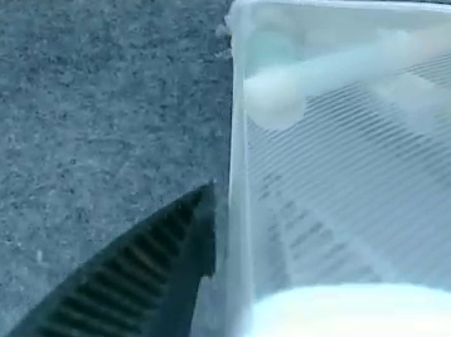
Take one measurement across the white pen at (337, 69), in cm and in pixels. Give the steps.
Physical size ≈ 9.7 cm
Endpoints: (246, 111), (429, 27)
Size in the image = √((429 - 246)² + (111 - 27)²) = 201 px
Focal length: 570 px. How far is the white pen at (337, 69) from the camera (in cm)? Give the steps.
Depth = focal length · physical size / size in the image = 570 · 9.7 / 201 = 27.5 cm
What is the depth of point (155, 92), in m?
0.27
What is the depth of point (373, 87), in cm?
26.3
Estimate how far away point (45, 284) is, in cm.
26.8
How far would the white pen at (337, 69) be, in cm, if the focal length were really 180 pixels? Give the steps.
Depth = focal length · physical size / size in the image = 180 · 9.7 / 201 = 8.7 cm
